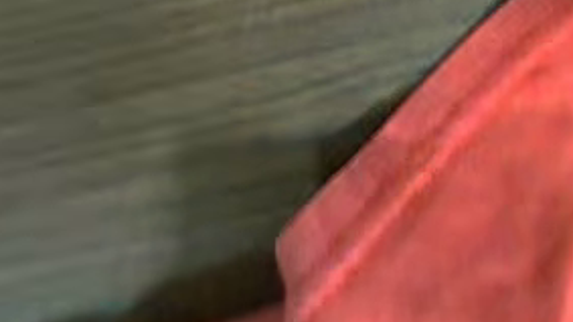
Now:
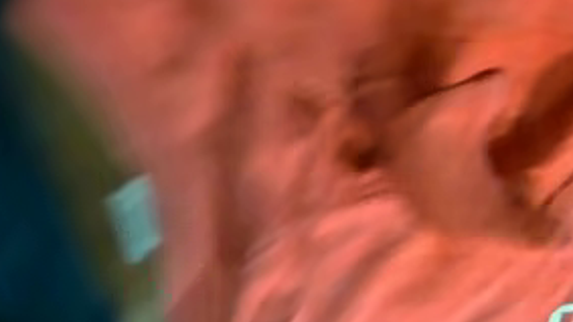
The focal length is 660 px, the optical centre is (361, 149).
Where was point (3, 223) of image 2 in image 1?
out of view
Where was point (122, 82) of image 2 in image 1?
out of view
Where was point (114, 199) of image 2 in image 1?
out of view
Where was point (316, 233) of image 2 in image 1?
out of view
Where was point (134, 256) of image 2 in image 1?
out of view
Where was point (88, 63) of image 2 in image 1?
out of view
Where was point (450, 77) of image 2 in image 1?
out of view
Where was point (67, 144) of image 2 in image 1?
out of view
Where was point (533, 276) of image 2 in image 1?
out of view
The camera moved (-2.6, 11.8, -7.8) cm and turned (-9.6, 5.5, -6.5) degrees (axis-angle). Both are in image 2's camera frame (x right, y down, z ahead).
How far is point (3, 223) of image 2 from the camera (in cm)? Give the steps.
Match in image 1: out of view, so can't triangulate
Estimated depth ≈ 22.4 cm
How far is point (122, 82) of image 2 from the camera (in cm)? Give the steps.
Match in image 1: out of view, so can't triangulate
Estimated depth ≈ 24.5 cm
